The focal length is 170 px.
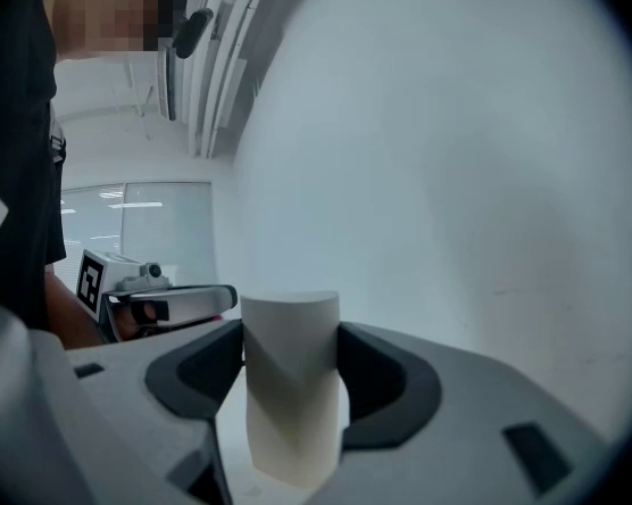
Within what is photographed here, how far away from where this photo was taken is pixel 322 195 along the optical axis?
2.077 ft

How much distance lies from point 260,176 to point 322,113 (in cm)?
73.7

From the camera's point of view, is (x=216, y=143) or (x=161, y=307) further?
(x=216, y=143)

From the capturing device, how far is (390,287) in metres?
0.46

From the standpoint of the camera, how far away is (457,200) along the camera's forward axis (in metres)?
0.30

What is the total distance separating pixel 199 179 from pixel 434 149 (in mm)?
2273

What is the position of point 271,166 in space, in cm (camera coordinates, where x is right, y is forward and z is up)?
(-28.0, 98.7, 54.5)

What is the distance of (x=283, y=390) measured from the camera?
0.08 m

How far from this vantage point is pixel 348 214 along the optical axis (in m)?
0.55

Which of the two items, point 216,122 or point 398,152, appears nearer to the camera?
point 398,152

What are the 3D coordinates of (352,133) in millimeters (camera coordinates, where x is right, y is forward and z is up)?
(122, 466, 369)

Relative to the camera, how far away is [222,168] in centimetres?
186.5

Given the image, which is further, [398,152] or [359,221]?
[359,221]

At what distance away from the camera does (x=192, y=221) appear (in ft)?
5.40

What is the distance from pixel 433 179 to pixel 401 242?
0.17 m

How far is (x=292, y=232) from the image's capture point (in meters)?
0.85

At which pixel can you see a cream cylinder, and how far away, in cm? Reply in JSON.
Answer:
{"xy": [289, 388], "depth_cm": 7.6}

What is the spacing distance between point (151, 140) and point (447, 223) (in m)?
2.82
